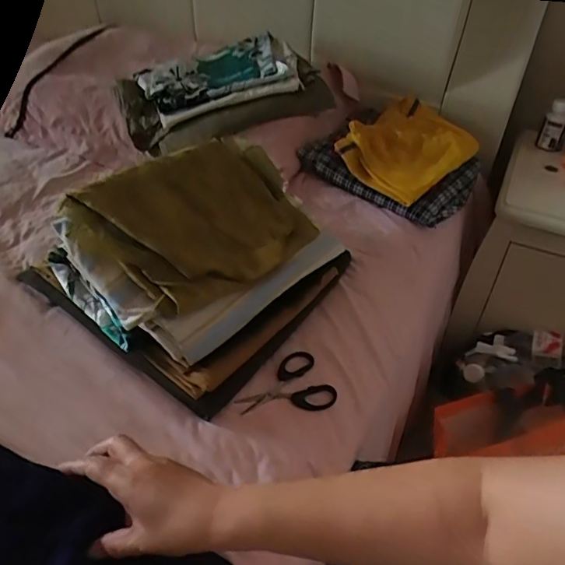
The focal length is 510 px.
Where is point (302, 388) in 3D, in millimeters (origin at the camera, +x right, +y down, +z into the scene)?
(22, 116, 558)

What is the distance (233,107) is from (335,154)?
175mm

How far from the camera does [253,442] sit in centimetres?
50.3

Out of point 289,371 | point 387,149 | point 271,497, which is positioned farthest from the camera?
point 387,149

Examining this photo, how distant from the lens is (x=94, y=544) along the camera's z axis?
0.393 m

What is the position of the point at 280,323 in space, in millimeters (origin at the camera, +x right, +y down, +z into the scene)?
(-2, 48, 595)

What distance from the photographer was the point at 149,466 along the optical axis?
395mm

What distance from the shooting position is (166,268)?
49.8 centimetres

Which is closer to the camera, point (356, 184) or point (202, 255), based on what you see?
point (202, 255)

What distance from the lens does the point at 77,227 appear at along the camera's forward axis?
49.4 cm

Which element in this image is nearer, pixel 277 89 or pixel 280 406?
pixel 280 406

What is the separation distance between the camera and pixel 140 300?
498mm

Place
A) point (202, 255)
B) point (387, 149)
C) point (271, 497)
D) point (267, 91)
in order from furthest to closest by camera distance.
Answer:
point (387, 149), point (267, 91), point (202, 255), point (271, 497)

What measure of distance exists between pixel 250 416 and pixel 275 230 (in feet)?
0.673

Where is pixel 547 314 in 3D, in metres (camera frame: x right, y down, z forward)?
(0.508, 0.062, 0.979)

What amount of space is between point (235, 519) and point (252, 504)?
1.6cm

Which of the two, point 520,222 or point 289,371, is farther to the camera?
point 520,222

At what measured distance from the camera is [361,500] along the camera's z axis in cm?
34.4

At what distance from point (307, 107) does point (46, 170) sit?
42.3cm

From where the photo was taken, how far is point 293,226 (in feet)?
1.987

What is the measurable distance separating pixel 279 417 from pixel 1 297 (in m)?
0.343

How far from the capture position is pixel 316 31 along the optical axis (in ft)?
2.908
